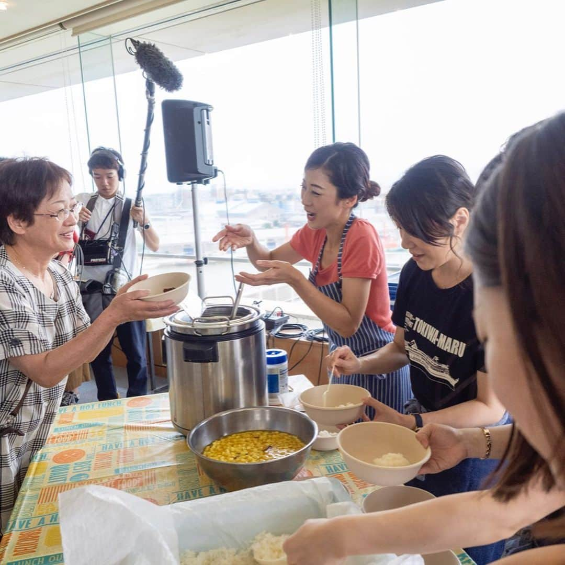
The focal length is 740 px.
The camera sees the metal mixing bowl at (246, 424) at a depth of two hundred three centimetres.
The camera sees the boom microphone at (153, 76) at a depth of three hundred twenty-eight centimetres.
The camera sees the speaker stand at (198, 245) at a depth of three hundred sixty-three centimetres.
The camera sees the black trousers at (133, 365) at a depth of three hundred seventy-six centimetres.
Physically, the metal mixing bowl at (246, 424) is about thirty-two centimetres in length.
